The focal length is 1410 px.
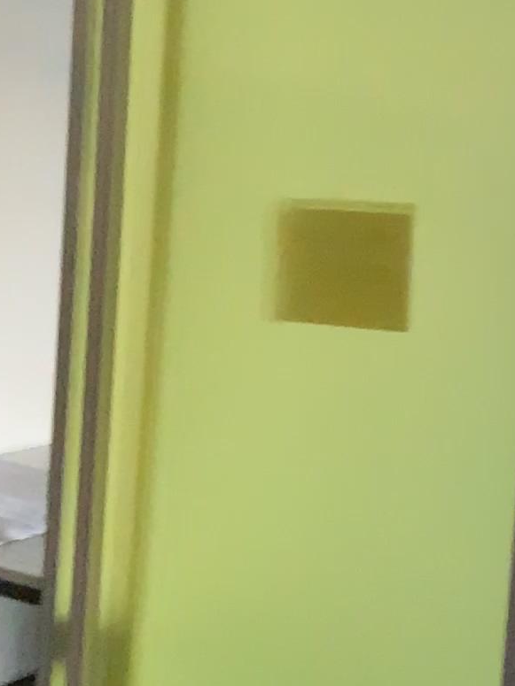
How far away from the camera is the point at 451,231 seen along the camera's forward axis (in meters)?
2.36

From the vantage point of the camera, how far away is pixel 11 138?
4.29 m

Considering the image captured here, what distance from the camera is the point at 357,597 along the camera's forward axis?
2.52 m

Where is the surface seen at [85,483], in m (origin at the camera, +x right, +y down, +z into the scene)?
(-0.33, 0.27, 2.82)

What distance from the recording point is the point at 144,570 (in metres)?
2.80

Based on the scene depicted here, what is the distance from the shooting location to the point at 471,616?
7.83 feet

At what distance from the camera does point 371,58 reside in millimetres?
2425

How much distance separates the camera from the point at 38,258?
4.43 m

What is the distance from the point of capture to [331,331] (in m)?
2.51

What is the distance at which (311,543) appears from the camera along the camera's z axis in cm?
257
